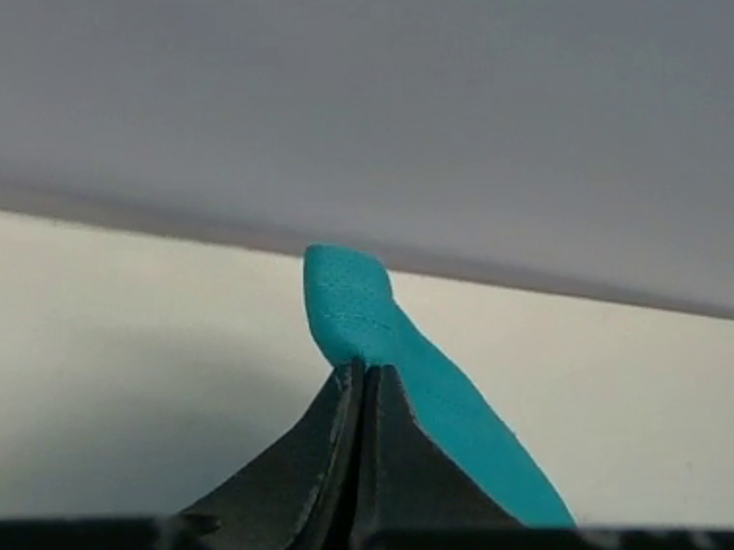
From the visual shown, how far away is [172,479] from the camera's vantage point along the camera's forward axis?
0.248 metres

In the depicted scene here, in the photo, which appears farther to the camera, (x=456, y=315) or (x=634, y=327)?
(x=634, y=327)

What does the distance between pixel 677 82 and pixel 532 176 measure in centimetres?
6.3

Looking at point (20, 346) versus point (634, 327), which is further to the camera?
point (634, 327)

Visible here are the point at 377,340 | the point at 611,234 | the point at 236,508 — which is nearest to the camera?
the point at 236,508

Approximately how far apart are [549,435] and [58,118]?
0.846 ft

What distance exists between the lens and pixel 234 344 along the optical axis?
27.5 cm

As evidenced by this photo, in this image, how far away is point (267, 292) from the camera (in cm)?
29.0

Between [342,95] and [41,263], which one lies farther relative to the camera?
[41,263]

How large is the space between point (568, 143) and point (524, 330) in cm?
15.2

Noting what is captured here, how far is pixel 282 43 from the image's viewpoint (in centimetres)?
17.6

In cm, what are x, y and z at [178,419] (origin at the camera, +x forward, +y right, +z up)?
(25.5, -6.3, -4.8)

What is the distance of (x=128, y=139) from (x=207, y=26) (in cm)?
5.9

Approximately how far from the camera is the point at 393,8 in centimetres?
16.7

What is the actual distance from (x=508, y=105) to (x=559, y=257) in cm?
15.1

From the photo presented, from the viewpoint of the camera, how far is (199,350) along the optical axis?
267 mm

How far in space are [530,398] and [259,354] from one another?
143 mm

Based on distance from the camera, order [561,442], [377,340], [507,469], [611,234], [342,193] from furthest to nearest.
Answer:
[561,442] → [611,234] → [342,193] → [507,469] → [377,340]

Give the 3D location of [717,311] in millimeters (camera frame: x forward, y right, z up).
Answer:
(477, 225, -24)

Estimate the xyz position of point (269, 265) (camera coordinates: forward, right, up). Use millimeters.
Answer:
(294, -37, 4)

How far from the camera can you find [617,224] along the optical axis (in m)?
0.310

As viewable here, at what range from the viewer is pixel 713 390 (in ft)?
1.497

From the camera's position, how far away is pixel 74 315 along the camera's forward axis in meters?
0.245
